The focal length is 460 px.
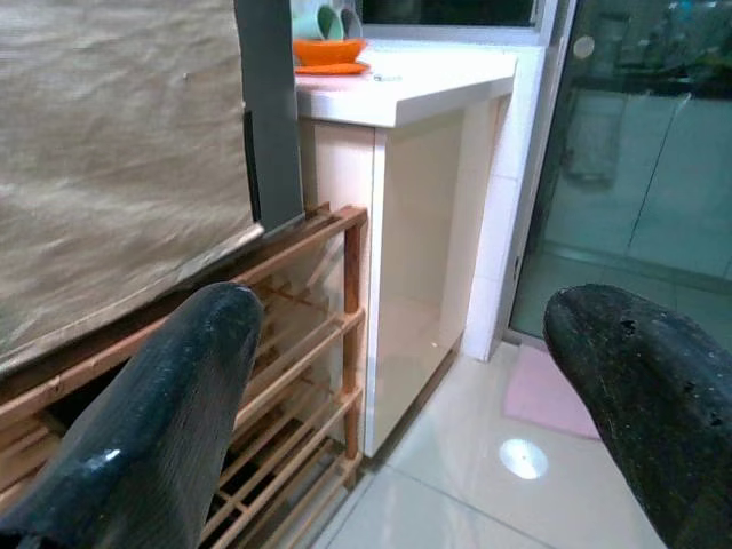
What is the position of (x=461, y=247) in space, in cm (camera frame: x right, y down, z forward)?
(21.4, -4.9, 105.5)

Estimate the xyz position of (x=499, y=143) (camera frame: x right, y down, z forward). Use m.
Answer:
(0.299, -0.284, 1.050)

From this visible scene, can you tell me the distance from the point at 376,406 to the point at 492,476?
0.332 meters

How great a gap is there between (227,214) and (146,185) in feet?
0.313

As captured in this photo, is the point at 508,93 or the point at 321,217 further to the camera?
the point at 508,93

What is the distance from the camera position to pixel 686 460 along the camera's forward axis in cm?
6.5

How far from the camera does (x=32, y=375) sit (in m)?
0.349

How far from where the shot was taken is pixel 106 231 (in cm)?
36.1

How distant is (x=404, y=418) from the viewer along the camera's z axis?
1137mm

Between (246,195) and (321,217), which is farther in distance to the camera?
(321,217)

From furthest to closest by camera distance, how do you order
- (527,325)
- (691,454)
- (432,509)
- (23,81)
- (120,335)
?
1. (527,325)
2. (432,509)
3. (120,335)
4. (23,81)
5. (691,454)

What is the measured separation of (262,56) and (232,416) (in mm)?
462

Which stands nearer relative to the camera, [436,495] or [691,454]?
[691,454]

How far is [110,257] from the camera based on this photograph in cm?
36.7

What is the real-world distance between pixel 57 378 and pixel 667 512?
1.326 feet

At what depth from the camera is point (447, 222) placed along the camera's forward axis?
36.94 inches

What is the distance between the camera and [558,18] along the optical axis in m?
0.993

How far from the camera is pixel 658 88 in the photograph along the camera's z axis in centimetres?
100.1

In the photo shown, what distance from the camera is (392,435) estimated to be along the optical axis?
1.091 m

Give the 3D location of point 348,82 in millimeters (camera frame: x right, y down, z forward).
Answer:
(-30, -298, 742)

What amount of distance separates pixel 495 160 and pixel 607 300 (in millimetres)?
1046

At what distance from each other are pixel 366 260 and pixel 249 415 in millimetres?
287

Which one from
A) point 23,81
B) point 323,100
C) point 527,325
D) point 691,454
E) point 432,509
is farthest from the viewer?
point 527,325
